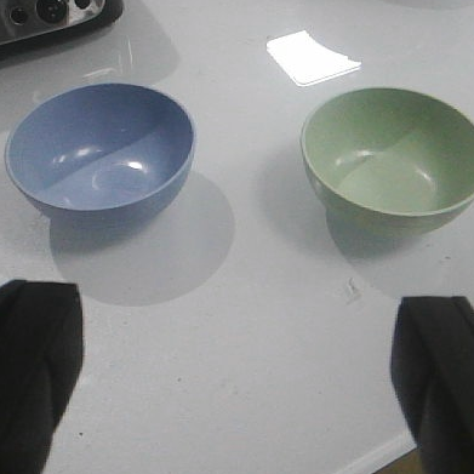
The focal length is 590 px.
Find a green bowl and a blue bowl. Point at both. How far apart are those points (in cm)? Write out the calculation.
Green bowl: at (397, 161), depth ~ 48.9 cm
Blue bowl: at (106, 149), depth ~ 48.9 cm
Gap in the image plane ~ 23.9 cm
Depth gap = 48.9 - 48.9 = 0.0 cm
Straight-line distance = sqrt(gap in the image plane**2 + depth gap**2) = sqrt(23.9**2 + 0.0**2) = 23.9 cm
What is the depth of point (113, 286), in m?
0.41
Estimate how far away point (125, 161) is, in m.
0.49
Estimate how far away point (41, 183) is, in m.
0.45
